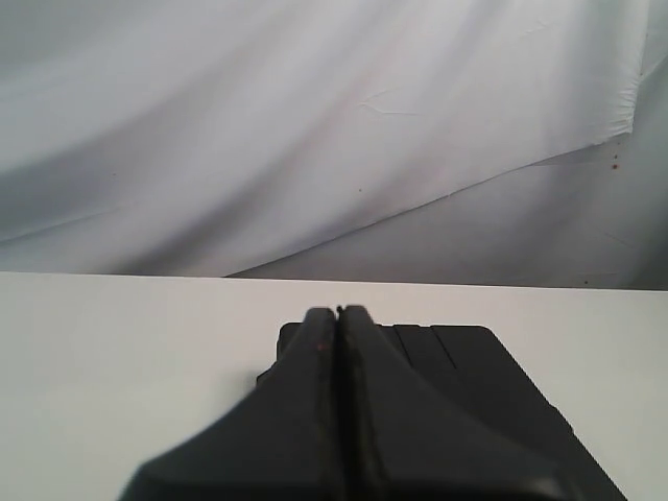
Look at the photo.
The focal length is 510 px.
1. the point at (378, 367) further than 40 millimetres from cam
Yes.
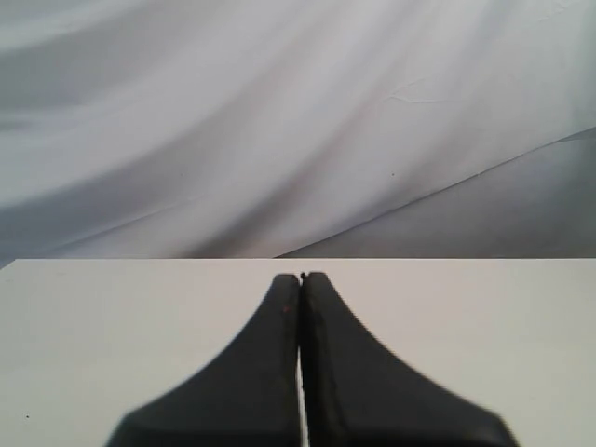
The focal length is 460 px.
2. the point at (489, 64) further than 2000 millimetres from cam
No.
